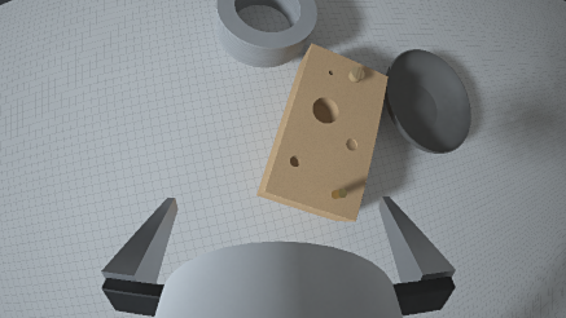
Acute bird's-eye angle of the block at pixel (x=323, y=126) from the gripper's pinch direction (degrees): 72
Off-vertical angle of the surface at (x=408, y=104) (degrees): 90
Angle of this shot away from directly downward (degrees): 16
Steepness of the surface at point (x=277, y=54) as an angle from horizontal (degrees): 90
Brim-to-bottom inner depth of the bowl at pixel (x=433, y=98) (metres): 0.033
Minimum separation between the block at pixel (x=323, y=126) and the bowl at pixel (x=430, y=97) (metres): 0.008
